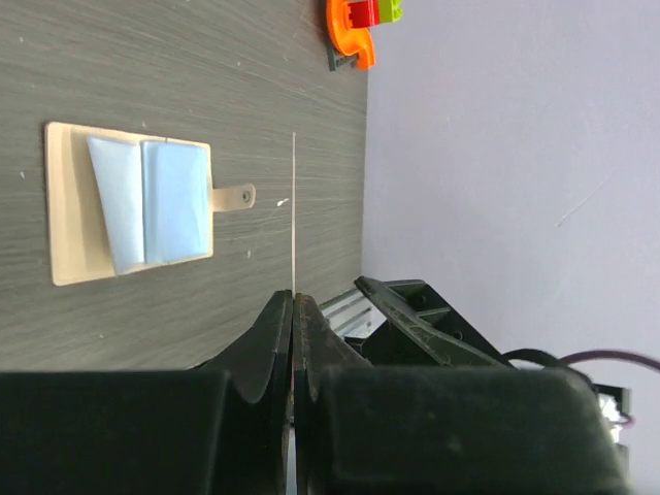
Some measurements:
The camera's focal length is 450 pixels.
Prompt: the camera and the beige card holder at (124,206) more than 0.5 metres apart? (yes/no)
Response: No

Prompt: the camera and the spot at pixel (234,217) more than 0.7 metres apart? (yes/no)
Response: No

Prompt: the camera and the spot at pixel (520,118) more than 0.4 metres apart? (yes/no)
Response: Yes

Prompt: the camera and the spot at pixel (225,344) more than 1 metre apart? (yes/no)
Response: No

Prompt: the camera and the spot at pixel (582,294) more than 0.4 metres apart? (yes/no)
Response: Yes

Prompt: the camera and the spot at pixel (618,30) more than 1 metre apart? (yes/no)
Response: No

